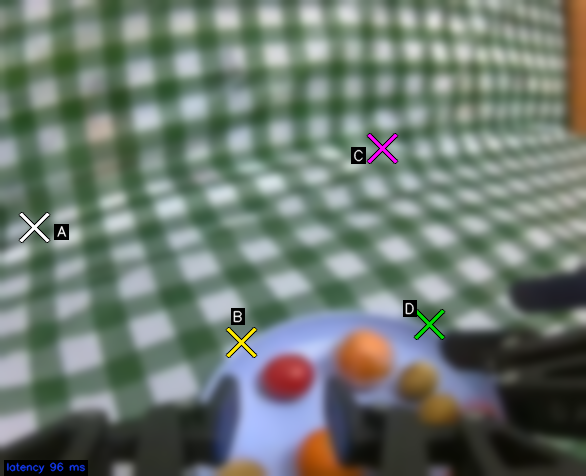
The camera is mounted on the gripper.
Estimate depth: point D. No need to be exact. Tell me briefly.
Roughly 13 in from the viewpoint.

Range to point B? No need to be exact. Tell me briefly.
Depth: 12 in.

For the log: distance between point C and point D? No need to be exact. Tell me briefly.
~15 in

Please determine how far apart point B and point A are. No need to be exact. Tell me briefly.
approx 12 in

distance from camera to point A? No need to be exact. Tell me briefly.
I'd say 17 in.

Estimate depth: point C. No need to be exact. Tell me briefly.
It's roughly 26 in from the lens.

